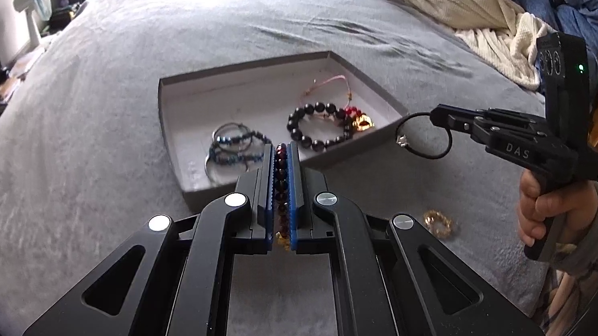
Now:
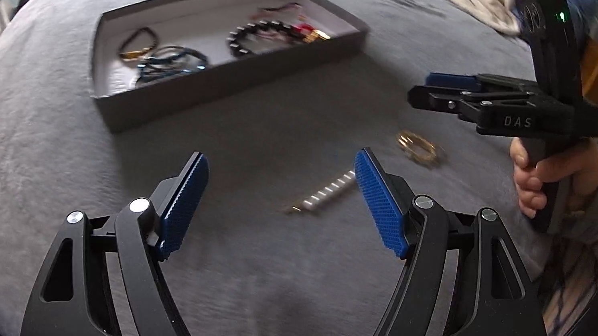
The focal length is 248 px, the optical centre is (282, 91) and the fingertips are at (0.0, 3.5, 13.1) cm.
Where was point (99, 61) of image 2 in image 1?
[168, 135]
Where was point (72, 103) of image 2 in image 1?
[141, 173]
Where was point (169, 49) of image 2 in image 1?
[232, 127]
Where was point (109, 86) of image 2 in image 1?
[184, 167]
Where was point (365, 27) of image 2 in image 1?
[406, 111]
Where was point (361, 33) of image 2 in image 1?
[402, 118]
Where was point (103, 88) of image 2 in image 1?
[180, 171]
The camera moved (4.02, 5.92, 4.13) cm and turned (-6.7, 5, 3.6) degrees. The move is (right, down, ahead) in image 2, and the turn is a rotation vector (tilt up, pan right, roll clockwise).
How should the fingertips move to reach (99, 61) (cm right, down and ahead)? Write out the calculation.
Match in image 1: (168, 135)
Lens distortion: too large to triangulate
Depth ≈ 20.3 cm
Right of the camera ≈ -18.9 cm
Down from the camera ≈ -3.1 cm
From the fingertips = (right, down, depth) - fingertips = (-18.9, -3.1, 20.3) - (0.0, 3.5, 13.1) = (-18.9, -6.6, 7.2) cm
Between the fingers? no
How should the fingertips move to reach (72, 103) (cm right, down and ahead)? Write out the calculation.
Match in image 1: (141, 173)
Lens distortion: too large to triangulate
Depth ≈ 17.5 cm
Right of the camera ≈ -20.3 cm
Down from the camera ≈ 1.2 cm
From the fingertips = (right, down, depth) - fingertips = (-20.3, 1.2, 17.5) - (0.0, 3.5, 13.1) = (-20.3, -2.3, 4.4) cm
Between the fingers? no
